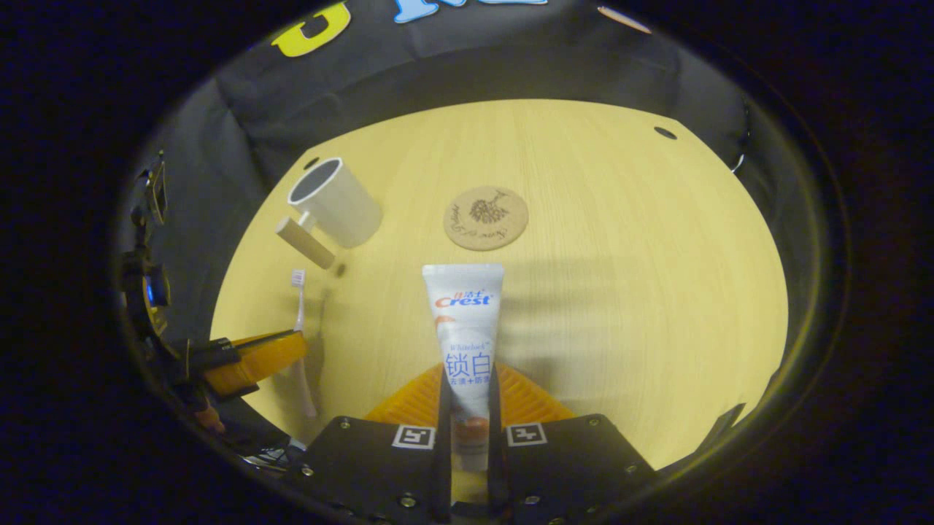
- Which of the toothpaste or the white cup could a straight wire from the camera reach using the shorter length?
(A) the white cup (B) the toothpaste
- B
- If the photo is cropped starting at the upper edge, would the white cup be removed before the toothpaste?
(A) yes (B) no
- A
